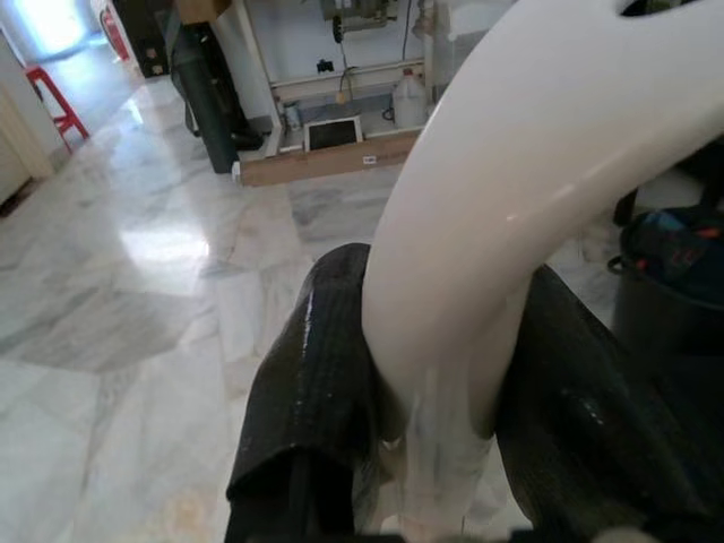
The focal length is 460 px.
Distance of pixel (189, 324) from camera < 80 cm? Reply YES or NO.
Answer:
NO
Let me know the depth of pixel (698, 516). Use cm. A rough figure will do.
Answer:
I'd say 6 cm.
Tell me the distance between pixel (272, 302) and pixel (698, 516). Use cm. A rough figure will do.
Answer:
Estimated: 122 cm.
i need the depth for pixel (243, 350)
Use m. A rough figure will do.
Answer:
I'd say 1.12 m.
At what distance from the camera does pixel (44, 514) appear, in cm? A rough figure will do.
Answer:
It's roughly 87 cm from the lens.
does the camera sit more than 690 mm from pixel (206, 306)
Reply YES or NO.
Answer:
YES
